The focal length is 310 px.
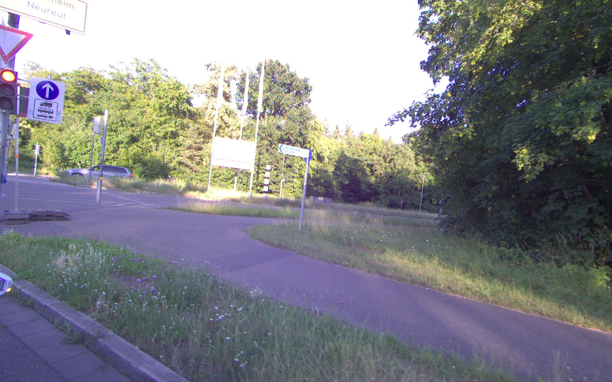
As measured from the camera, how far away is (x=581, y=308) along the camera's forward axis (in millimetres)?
5049

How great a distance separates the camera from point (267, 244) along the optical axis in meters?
7.85

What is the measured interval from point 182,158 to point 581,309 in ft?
151

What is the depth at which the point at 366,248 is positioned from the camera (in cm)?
867

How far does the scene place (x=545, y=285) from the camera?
19.9ft

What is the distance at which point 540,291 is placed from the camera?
5.82 metres

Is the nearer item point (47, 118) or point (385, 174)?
point (47, 118)

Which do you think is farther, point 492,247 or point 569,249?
point 492,247

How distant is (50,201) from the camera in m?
11.9

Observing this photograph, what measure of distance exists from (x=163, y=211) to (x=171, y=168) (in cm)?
3267

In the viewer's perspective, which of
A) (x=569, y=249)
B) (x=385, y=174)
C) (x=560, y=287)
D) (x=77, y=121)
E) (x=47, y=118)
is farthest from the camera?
(x=385, y=174)

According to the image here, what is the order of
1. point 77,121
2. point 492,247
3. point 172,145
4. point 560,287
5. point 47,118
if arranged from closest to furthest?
point 560,287 < point 47,118 < point 492,247 < point 77,121 < point 172,145

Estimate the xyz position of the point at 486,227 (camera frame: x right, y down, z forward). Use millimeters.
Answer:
(6185, 939, 10886)

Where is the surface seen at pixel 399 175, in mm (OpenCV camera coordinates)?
(18482, -4578, 63052)

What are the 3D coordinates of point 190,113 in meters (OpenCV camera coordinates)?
(-18.84, -13.30, 50.53)

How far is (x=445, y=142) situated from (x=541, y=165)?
9.29 feet

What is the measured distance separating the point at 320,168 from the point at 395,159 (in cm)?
1703

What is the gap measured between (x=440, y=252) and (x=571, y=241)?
301cm

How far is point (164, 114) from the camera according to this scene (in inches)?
1966

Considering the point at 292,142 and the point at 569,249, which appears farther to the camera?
the point at 292,142

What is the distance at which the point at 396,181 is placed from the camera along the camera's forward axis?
210ft

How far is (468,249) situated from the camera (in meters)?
8.74

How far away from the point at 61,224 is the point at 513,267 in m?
11.1
